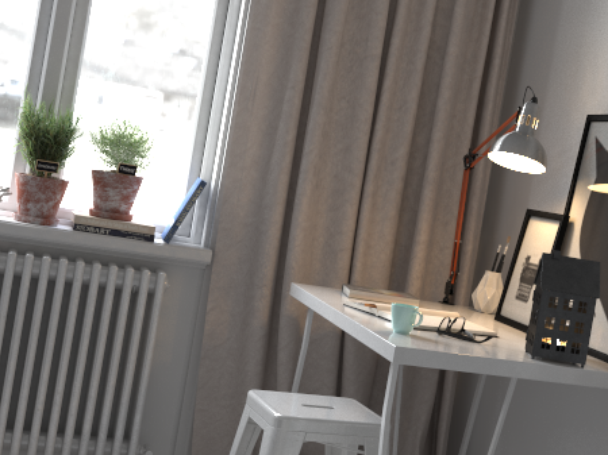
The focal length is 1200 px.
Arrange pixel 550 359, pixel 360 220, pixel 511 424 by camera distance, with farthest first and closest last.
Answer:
pixel 360 220
pixel 511 424
pixel 550 359

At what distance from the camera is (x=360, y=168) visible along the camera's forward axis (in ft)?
12.3

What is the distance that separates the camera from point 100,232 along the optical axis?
3.66 m

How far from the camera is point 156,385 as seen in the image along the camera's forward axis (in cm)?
381

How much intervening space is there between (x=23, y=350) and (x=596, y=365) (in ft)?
5.93

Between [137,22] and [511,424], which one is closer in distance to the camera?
[511,424]

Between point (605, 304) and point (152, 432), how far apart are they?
159 centimetres

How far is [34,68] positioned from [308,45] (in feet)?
2.73

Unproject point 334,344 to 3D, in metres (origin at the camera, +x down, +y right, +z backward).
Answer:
(0.37, 0.10, -3.75)

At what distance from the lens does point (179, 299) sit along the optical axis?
150 inches

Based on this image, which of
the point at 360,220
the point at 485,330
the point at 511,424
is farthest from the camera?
the point at 360,220

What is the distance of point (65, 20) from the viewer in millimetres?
3735

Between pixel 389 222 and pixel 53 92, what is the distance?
43.2 inches

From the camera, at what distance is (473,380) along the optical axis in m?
3.87

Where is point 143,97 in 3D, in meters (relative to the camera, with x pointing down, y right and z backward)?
(-0.41, -0.50, -3.85)

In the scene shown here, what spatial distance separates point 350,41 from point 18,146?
3.48 ft

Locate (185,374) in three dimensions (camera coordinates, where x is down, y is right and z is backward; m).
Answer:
(0.46, -0.36, -3.83)

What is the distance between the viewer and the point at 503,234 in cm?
381

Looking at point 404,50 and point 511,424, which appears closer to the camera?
point 511,424

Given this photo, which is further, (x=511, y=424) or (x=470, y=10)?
(x=470, y=10)

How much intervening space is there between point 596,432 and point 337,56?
1.41 meters

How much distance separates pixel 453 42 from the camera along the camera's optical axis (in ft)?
12.3

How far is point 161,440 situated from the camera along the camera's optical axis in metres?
3.83
